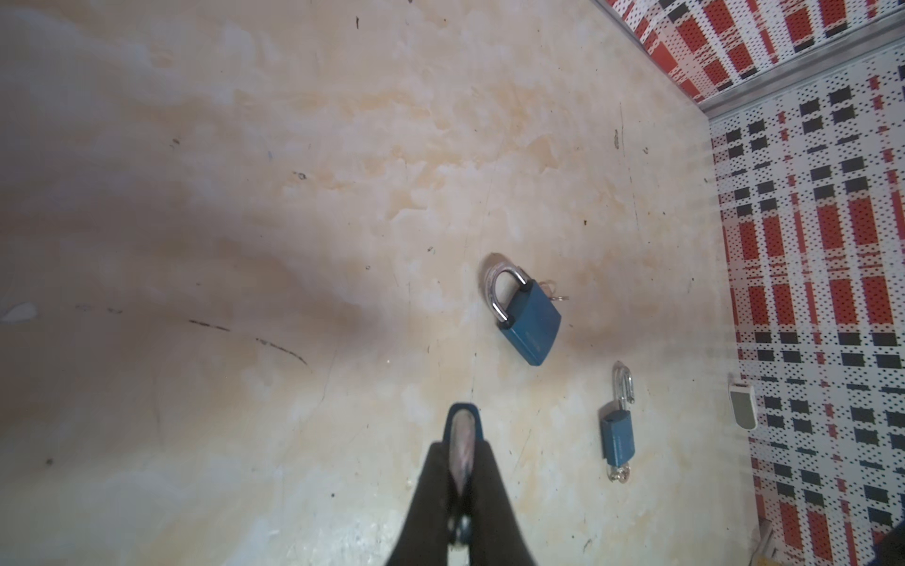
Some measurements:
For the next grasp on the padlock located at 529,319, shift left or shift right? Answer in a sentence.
The lateral correction needed for the padlock located at 529,319 is to the right.
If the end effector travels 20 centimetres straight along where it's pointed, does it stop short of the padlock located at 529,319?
nope
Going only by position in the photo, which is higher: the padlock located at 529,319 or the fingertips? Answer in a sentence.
The padlock located at 529,319 is higher in the photo.
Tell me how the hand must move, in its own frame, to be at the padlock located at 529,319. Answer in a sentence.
In gripper coordinates, the offset from the fingertips to the padlock located at 529,319 is 5.1 centimetres right, 3.3 centimetres down and 12.2 centimetres forward.
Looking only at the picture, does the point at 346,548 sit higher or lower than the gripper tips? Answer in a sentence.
In the picture, the point at 346,548 appears lower than the gripper tips.
